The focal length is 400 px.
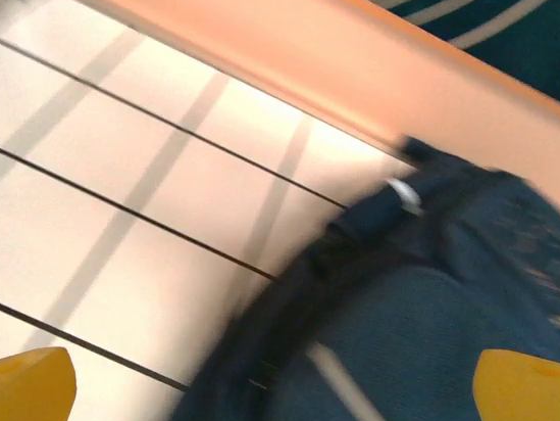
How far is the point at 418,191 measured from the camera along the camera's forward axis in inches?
13.64

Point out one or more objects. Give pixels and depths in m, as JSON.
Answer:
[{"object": "backpack", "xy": [434, 323], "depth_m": 0.233}]

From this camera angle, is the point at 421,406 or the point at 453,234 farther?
the point at 453,234

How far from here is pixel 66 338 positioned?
24.6cm

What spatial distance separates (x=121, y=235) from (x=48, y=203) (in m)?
0.06

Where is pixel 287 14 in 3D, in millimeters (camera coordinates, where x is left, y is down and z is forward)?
(-7, -191, 400)

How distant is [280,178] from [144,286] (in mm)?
159

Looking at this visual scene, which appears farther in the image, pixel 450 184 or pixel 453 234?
pixel 450 184

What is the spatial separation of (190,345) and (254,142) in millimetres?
201

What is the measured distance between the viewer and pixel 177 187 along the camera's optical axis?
0.33 meters

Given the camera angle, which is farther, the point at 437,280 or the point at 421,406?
the point at 437,280

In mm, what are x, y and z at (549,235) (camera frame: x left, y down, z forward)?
(-228, 21, 346)

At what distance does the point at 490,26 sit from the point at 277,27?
194mm

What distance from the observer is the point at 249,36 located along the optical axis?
0.42 m

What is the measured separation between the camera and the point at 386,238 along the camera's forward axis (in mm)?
291

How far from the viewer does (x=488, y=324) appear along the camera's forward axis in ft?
0.81

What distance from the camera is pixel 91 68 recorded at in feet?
1.23

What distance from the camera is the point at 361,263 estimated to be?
0.879 ft
